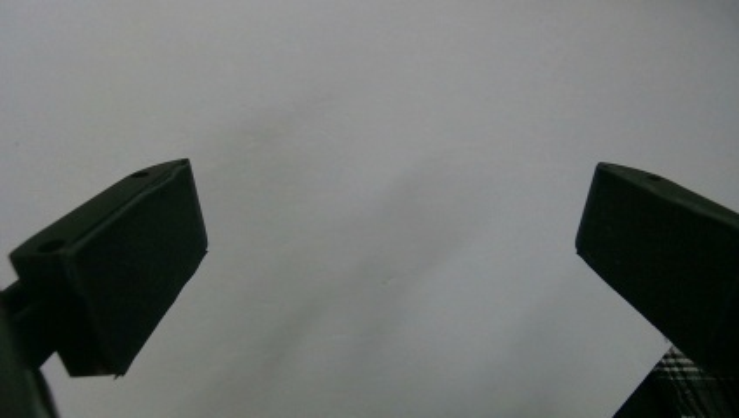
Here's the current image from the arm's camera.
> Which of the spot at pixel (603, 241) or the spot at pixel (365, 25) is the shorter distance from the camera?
The spot at pixel (603, 241).
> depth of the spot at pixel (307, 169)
19.1 centimeters.
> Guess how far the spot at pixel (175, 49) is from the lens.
21.5 centimeters.
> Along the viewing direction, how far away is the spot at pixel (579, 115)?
21.6 centimeters.
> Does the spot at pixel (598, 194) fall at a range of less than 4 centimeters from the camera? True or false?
False.
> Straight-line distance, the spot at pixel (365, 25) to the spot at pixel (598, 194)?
19.1 centimeters.
